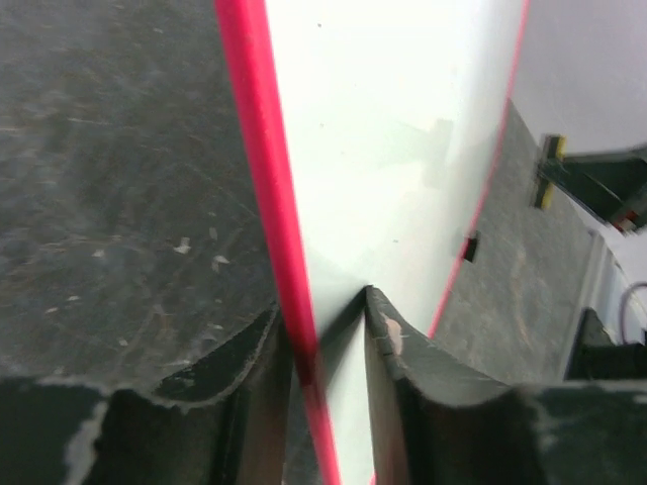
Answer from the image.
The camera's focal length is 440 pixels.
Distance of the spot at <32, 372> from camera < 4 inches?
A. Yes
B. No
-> B. No
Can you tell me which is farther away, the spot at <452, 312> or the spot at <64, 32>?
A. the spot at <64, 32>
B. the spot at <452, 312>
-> B. the spot at <452, 312>
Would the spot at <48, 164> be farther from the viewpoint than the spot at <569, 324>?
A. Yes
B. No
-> B. No
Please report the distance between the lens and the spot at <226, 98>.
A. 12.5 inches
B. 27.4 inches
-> A. 12.5 inches
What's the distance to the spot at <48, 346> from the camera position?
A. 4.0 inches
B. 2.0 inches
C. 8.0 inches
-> C. 8.0 inches
